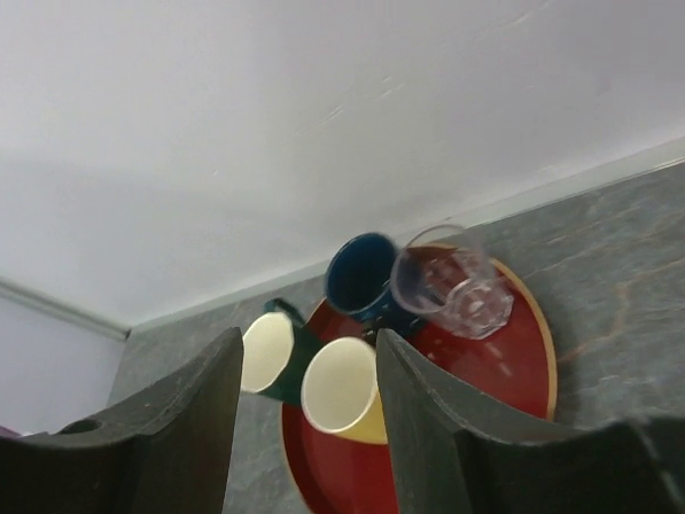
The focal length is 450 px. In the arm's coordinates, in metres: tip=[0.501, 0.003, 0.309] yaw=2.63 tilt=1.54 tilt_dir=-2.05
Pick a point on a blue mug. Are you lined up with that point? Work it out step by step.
Blue mug: at (359, 270)
Going straight down, the gripper lands at: (565, 489)
Gap right in the picture ≈ -0.121 m
Gap up in the picture ≈ 0.228 m
Picture right, in the arm's axes = (cos(yaw), sin(yaw)) = (cos(2.63), sin(2.63)) = (-0.872, 0.490)
Picture up, in the arm's axes = (-sin(yaw), cos(yaw)) = (-0.490, -0.872)
Move = gap right * picture right + gap up * picture up = -0.121 * (-0.872, 0.490) + 0.228 * (-0.490, -0.872) = (-0.006, -0.258) m
Goal = tip + move = (0.501, 0.003) + (-0.006, -0.258) = (0.495, -0.255) m
Length of the move = sqrt((-0.006)^2 + (-0.258)^2) = 0.258 m
Lined up (within 0.02 m)? 0.258 >= 0.02, so no
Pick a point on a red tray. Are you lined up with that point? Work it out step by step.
Red tray: at (342, 476)
Going straight down, the gripper lands at: (565, 489)
Gap right in the picture ≈ -0.203 m
Gap up in the picture ≈ 0.042 m
Picture right, in the arm's axes = (cos(yaw), sin(yaw)) = (cos(2.63), sin(2.63)) = (-0.872, 0.490)
Picture up, in the arm's axes = (-sin(yaw), cos(yaw)) = (-0.490, -0.872)
Move = gap right * picture right + gap up * picture up = -0.203 * (-0.872, 0.490) + 0.042 * (-0.490, -0.872) = (0.156, -0.136) m
Goal = tip + move = (0.501, 0.003) + (0.156, -0.136) = (0.657, -0.133) m
Length of the move = sqrt(0.156^2 + (-0.136)^2) = 0.207 m
Lined up (within 0.02 m)? 0.207 >= 0.02, so no
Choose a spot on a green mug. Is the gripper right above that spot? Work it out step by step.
Green mug: at (280, 347)
Going straight down, the gripper lands at: (565, 489)
Gap right in the picture ≈ -0.187 m
Gap up in the picture ≈ 0.136 m
Picture right, in the arm's axes = (cos(yaw), sin(yaw)) = (cos(2.63), sin(2.63)) = (-0.872, 0.490)
Picture up, in the arm's axes = (-sin(yaw), cos(yaw)) = (-0.490, -0.872)
Move = gap right * picture right + gap up * picture up = -0.187 * (-0.872, 0.490) + 0.136 * (-0.490, -0.872) = (0.096, -0.210) m
Goal = tip + move = (0.501, 0.003) + (0.096, -0.210) = (0.597, -0.207) m
Length of the move = sqrt(0.096^2 + (-0.210)^2) = 0.231 m
Lined up (within 0.02 m)? 0.231 >= 0.02, so no
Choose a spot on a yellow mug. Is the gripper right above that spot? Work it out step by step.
Yellow mug: at (339, 392)
Going straight down, the gripper lands at: (565, 489)
Gap right in the picture ≈ -0.131 m
Gap up in the picture ≈ 0.080 m
Picture right, in the arm's axes = (cos(yaw), sin(yaw)) = (cos(2.63), sin(2.63)) = (-0.872, 0.490)
Picture up, in the arm's axes = (-sin(yaw), cos(yaw)) = (-0.490, -0.872)
Move = gap right * picture right + gap up * picture up = -0.131 * (-0.872, 0.490) + 0.080 * (-0.490, -0.872) = (0.075, -0.134) m
Goal = tip + move = (0.501, 0.003) + (0.075, -0.134) = (0.576, -0.131) m
Length of the move = sqrt(0.075^2 + (-0.134)^2) = 0.154 m
Lined up (within 0.02 m)? 0.154 >= 0.02, so no
